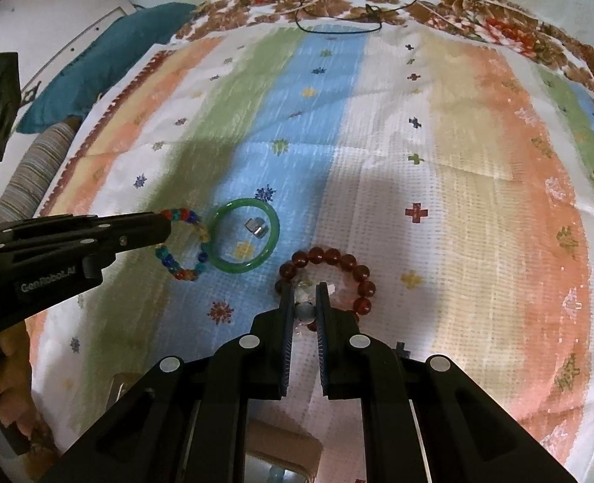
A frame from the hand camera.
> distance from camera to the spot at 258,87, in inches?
The camera is 12.9 in from the spot at 258,87.
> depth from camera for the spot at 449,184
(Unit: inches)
Its depth is about 8.1 in.
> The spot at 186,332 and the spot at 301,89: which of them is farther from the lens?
The spot at 301,89, by depth.
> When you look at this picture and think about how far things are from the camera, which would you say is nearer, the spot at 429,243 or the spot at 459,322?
The nearer one is the spot at 459,322.
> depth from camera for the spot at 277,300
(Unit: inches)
It's 7.8 in away.
